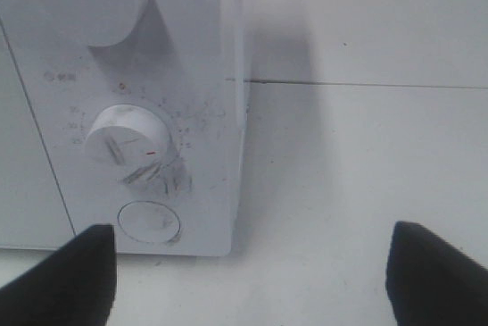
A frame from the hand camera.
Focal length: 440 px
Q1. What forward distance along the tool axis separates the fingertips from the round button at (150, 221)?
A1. To be level with the round button at (150, 221), the gripper must still advance 122 mm.

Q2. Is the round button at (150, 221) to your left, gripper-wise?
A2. Yep.

